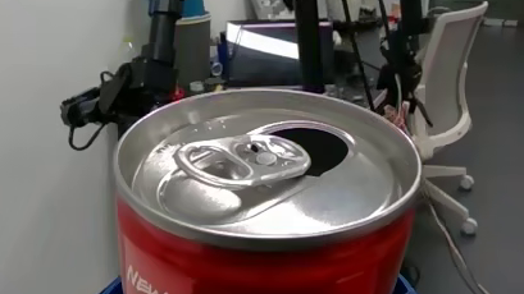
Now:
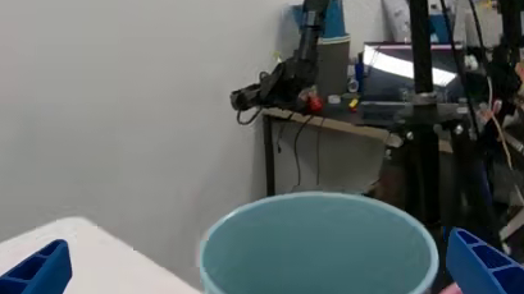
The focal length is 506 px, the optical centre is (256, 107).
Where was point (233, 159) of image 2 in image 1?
[84, 163]
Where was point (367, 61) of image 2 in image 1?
[231, 40]
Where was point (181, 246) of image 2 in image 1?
[25, 275]
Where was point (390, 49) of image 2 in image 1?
[255, 27]
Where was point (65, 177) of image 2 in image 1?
out of view
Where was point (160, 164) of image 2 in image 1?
out of view
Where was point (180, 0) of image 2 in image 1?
out of view
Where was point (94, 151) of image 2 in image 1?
out of view
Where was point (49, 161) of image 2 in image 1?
out of view
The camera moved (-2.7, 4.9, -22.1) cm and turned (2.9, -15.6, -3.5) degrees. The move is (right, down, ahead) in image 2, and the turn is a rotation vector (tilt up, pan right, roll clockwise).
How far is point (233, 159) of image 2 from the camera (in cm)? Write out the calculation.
Match in image 1: (84, 163)
Lens distortion: small
Corrected for the turn = (84, 163) rotated by (-2.9, 15.6, 3.5) degrees = (224, 180)
Parallax in y = 180 - 159 = 21 px
Pixels from centre = 180 - 107 = 73 px
Depth = (focal length * move down - pixels from centre * move ahead) / parallax = (506 * 4.9 - 73 * (-22.1)) / 21 = (2479.4 - (-1613.3)) / 21 = 4092.7 / 21 = 194.9 cm
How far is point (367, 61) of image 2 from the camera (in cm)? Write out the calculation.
Match in image 1: (231, 40)
Lens distortion: small
Corrected for the turn = (231, 40) rotated by (-2.9, 15.6, 3.5) degrees = (374, 68)
Parallax in x = 374 - 367 = 7 px, too small to triangulate
Estimated depth: about 187.9 cm
